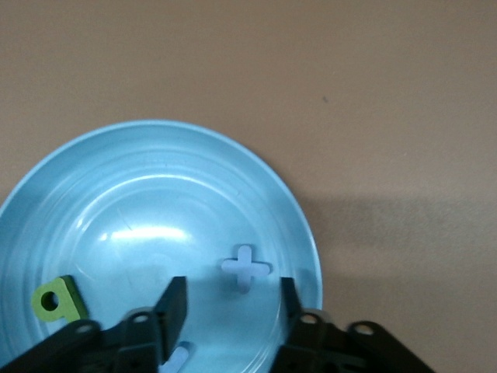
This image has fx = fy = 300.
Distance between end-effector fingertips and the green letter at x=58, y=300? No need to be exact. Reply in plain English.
The green letter at x=58, y=300 is 12 cm away.
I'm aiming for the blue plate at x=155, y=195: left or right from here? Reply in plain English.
left
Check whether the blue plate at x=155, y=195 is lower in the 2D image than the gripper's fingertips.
No.
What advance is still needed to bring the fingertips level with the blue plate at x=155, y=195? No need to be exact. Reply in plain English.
Estimated 4 cm.
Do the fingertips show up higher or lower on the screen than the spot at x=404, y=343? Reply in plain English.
The fingertips are higher in the picture.
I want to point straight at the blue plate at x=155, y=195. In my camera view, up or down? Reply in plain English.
Should be up.
